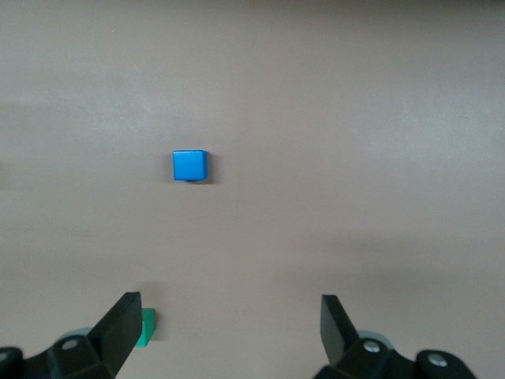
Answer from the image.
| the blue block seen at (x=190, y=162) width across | 0.055 m. |
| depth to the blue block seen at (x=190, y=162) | 0.513 m. |
